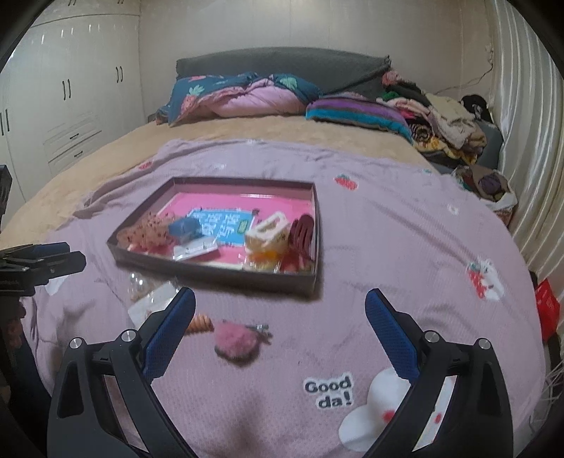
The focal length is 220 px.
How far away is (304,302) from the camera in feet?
0.773

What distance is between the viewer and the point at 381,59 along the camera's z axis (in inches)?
54.36

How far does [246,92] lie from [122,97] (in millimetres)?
1934

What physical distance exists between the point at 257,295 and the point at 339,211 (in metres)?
0.218

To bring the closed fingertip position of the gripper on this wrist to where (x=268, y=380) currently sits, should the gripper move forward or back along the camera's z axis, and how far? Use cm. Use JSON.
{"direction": "forward", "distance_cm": 3.8}

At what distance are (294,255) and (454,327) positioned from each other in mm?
242

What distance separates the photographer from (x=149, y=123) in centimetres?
144.0

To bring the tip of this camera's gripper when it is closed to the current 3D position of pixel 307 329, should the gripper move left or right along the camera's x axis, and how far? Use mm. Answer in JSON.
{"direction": "right", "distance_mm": 27}

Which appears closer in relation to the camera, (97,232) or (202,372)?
(202,372)

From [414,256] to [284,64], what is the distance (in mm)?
2056

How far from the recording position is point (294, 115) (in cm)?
122.0

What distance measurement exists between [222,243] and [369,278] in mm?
210

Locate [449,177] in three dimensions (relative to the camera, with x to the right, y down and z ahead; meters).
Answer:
(0.569, -0.181, 0.547)

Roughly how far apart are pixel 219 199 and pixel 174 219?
0.380 feet

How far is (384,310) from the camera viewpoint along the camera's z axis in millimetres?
87

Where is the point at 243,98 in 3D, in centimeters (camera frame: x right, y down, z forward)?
(-22.7, -82.2, 113.9)

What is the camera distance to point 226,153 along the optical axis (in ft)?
1.951

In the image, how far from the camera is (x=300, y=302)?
0.236m

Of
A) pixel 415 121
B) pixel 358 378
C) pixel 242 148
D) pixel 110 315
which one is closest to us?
pixel 358 378

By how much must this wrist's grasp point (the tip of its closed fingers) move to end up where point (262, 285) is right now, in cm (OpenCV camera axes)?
(-2.1, 2.5, 11.0)

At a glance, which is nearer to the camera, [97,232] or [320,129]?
[97,232]

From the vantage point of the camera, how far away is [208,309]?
0.225 meters

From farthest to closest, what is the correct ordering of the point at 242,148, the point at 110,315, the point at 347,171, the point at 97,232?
1. the point at 242,148
2. the point at 347,171
3. the point at 97,232
4. the point at 110,315

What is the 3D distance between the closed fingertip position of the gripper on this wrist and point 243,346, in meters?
0.092

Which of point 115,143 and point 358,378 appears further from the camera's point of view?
point 115,143

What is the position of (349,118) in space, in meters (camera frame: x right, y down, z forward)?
(0.377, -0.615, 1.022)

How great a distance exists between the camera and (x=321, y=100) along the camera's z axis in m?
1.094
